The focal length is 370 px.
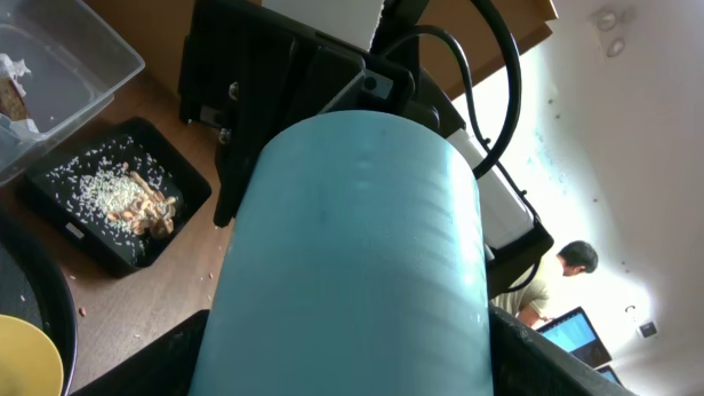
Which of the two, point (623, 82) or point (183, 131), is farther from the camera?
point (623, 82)

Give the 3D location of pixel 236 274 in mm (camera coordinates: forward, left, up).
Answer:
(82, 26, -17)

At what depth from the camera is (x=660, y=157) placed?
2910mm

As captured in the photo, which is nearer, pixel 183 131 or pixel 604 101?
pixel 183 131

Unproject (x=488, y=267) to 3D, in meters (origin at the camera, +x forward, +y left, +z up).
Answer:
(0.410, -0.151, -0.077)

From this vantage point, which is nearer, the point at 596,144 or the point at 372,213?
the point at 372,213

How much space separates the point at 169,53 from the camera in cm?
75.8

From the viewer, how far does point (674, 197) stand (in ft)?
9.958

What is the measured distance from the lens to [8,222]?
0.406 meters

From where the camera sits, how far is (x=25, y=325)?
33.7cm

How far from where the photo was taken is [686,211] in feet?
10.105

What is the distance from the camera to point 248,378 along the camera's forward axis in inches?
2.62

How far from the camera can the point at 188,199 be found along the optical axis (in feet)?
2.225

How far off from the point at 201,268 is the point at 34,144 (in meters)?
0.291

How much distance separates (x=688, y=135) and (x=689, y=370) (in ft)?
8.453

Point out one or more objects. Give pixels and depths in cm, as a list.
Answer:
- cup (352, 243): 7.7 cm

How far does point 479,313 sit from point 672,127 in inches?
145.44

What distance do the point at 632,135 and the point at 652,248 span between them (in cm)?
112.4
